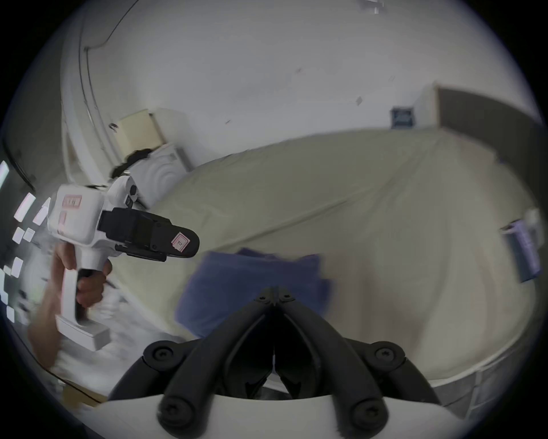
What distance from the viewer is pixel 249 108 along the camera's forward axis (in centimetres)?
101.7

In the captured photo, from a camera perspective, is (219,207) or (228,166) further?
(228,166)

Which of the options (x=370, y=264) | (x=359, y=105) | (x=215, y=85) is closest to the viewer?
(x=370, y=264)

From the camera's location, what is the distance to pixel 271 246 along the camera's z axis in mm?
310

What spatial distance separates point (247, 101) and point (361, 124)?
2.703 ft

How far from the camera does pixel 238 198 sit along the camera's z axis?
1.695 feet

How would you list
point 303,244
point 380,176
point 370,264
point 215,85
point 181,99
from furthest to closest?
point 181,99
point 215,85
point 380,176
point 303,244
point 370,264

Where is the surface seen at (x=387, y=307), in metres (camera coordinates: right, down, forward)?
(0.144, 0.112, 0.153)

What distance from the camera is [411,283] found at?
0.518 ft

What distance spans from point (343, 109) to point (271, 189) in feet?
2.826

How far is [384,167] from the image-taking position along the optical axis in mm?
366

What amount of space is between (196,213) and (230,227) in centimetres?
24.0

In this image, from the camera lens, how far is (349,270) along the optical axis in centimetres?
21.6

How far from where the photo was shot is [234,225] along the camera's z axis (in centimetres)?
40.9

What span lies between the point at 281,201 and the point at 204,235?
0.233 m

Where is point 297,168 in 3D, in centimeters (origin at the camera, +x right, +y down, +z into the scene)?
(8.0, -17.7, 53.5)

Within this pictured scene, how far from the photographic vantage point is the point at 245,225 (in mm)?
391

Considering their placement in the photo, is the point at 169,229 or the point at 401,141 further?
the point at 401,141

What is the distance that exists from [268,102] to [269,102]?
10mm

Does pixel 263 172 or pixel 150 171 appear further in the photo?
pixel 150 171

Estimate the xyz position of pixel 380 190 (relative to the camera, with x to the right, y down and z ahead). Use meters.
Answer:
(0.241, -0.067, 0.311)

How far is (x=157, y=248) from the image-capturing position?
0.501 feet

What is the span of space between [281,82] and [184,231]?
114.3 centimetres
